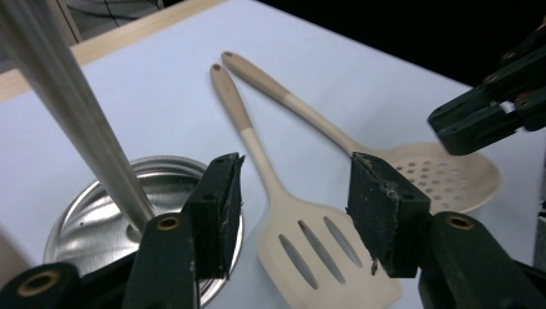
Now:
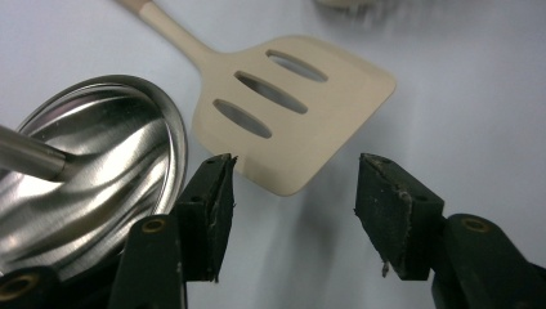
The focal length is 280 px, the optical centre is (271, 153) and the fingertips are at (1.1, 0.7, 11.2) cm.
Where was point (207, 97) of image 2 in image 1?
[272, 228]
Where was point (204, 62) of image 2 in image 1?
[276, 196]
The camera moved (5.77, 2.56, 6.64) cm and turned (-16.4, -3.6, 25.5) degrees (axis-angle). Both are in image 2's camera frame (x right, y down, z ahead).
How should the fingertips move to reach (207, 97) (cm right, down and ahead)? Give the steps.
Match in image 1: (272, 228)
Lens distortion: small
Corrected for the turn = (272, 228) rotated by (16.4, 3.6, -25.5) degrees = (303, 138)
Parallax in x = 303 − 207 = 96 px
Pixels from centre = 303 − 271 = 32 px
Depth = (focal length × move right − pixels from centre × move ahead) / parallax = (280 × 5.77 − 32 × 6.64) / 96 = (1615.6 − 212.48) / 96 = 1403.12 / 96 = 14.6 cm
Right of the camera = (x − centre x) × depth / focal length = (207 − 271) × 14.6 / 280 = -3.3 cm
Down from the camera = (y − centre y) × depth / focal length = (97 − 153) × 14.6 / 280 = -2.9 cm
From the fingertips = (right, down, depth) − fingertips = (-3.3, -2.9, 14.6) − (1.1, 0.7, 11.2) = (-4.4, -3.6, 3.4) cm
Between the fingers? no
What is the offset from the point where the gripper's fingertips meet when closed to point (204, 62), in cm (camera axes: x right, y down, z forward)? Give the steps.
Match in image 1: (276, 196)
Lens distortion: small
Corrected for the turn = (276, 196) rotated by (16.4, 3.6, -25.5) degrees = (294, 108)
Parallax in x = 294 − 204 = 90 px
Pixels from centre = 294 − 271 = 23 px
Depth = (focal length × move right − pixels from centre × move ahead) / parallax = (280 × 5.77 − 23 × 6.64) / 90 = (1615.6 − 152.72) / 90 = 1462.88 / 90 = 16.3 cm
Right of the camera = (x − centre x) × depth / focal length = (204 − 271) × 16.3 / 280 = -3.9 cm
Down from the camera = (y − centre y) × depth / focal length = (62 − 153) × 16.3 / 280 = -5.3 cm
From the fingertips = (right, down, depth) − fingertips = (-3.9, -5.3, 16.3) − (1.1, 0.7, 11.2) = (-5.0, -6.0, 5.1) cm
Between the fingers? no
